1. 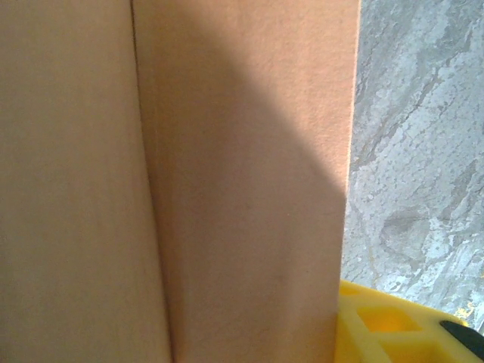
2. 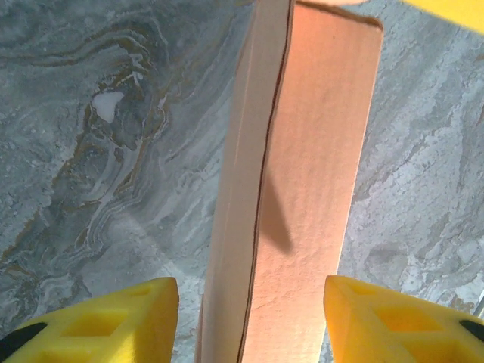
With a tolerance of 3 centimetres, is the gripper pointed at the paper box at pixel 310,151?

No

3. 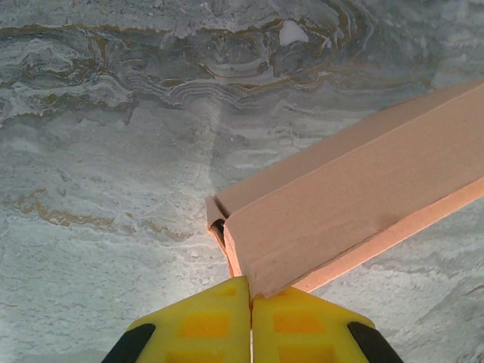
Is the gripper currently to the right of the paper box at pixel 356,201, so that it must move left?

No

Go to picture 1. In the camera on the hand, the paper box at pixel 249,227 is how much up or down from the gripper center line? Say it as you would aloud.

Up: four centimetres

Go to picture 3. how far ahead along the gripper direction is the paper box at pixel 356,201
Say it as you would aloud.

Three centimetres

